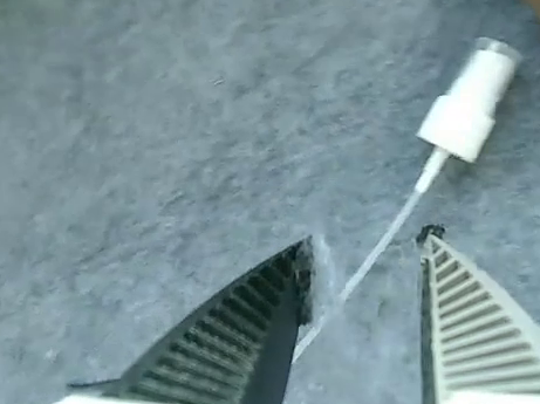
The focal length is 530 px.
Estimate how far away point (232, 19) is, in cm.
22.6
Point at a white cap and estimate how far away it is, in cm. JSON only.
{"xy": [458, 124], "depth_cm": 18.6}
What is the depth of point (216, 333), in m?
0.102
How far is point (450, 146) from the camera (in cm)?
18.9
